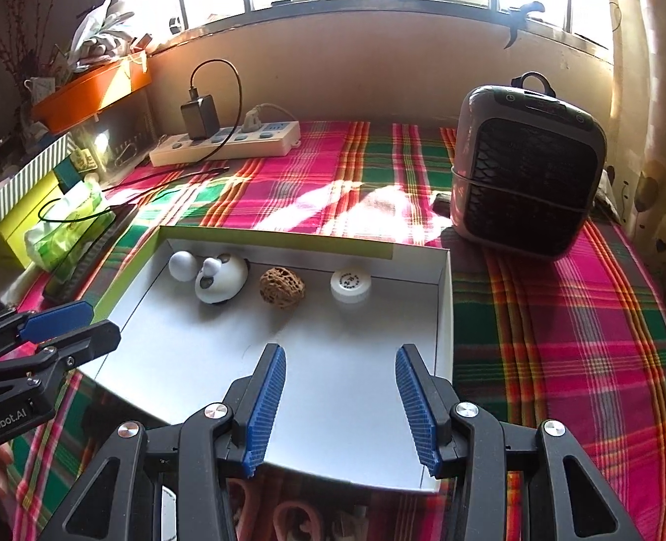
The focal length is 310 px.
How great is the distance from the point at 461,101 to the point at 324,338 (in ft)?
1.485

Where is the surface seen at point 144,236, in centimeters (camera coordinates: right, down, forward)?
(-21.2, -3.9, 29.4)

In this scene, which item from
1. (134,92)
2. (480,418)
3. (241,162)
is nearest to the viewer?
(480,418)

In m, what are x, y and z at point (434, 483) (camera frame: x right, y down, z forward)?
(0.052, 0.110, 0.123)

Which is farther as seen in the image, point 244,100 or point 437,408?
point 244,100

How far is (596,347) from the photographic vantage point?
0.522 feet

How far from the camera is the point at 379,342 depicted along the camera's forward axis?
0.609 ft

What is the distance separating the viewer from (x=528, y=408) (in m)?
0.143

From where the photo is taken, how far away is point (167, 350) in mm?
192

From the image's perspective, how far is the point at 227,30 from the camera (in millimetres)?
401

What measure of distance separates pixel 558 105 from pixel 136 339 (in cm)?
35.2

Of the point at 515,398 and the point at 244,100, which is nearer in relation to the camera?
the point at 515,398

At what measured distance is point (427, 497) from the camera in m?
0.119

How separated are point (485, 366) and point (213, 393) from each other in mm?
171

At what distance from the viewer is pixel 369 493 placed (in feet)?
0.408

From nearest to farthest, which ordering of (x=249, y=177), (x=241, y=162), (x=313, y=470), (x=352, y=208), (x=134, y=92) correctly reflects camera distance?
(x=313, y=470), (x=352, y=208), (x=249, y=177), (x=241, y=162), (x=134, y=92)

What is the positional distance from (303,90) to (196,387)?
1.606 ft

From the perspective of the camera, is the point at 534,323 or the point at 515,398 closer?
the point at 515,398

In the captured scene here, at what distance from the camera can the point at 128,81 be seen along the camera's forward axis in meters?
0.382

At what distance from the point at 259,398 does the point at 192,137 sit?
0.459 metres

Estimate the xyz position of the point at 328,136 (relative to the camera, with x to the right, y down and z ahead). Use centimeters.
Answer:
(-0.7, -20.1, 42.6)

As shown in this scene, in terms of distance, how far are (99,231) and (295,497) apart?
0.400 meters

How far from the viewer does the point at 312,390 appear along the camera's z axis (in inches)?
6.62
